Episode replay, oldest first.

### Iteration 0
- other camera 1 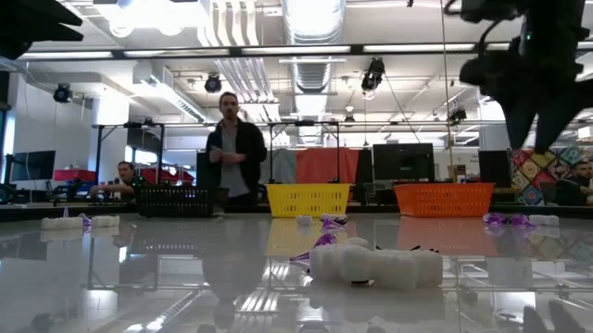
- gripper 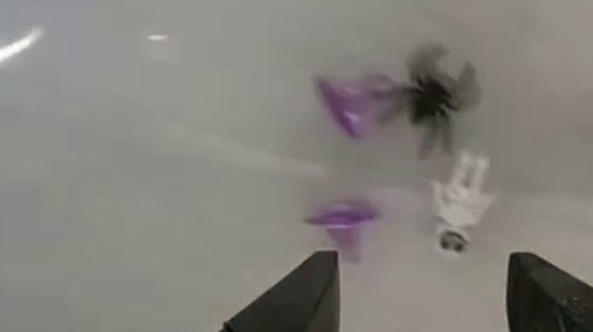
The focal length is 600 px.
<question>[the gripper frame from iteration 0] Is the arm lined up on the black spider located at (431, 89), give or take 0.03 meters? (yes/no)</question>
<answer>yes</answer>

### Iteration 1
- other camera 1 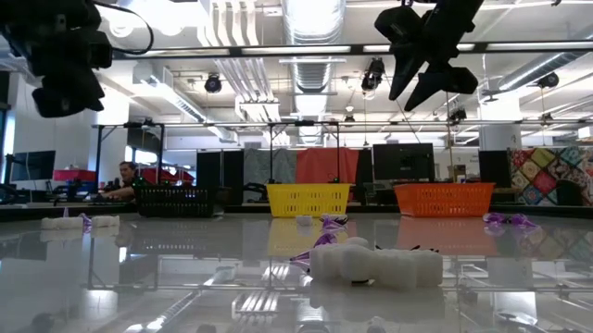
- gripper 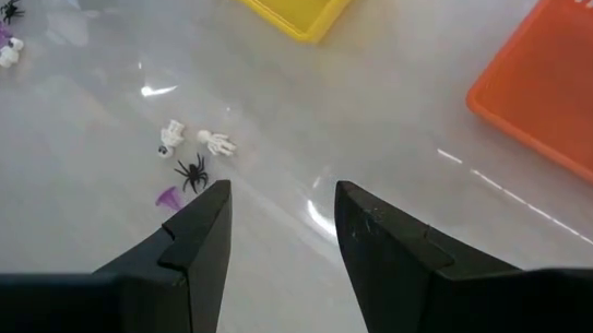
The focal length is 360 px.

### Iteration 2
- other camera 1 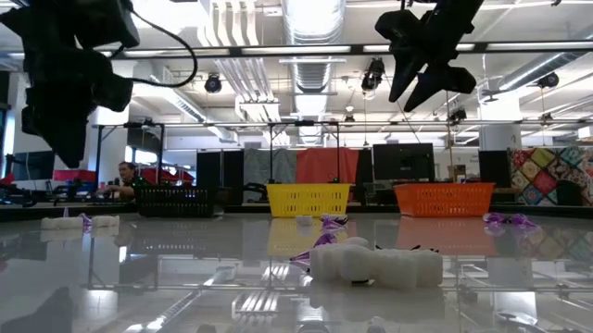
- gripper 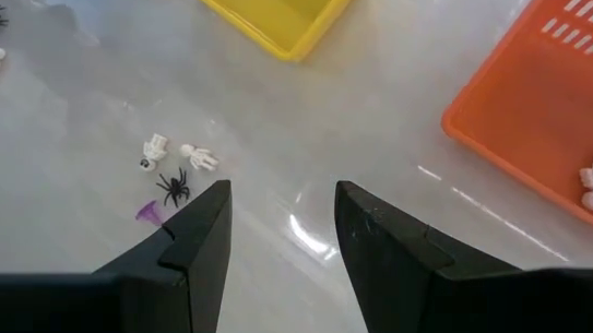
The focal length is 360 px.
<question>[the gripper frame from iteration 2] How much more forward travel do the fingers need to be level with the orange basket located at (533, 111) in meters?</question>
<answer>around 0.137 meters</answer>
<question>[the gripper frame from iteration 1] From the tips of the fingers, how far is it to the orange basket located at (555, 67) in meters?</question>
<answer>around 0.228 meters</answer>
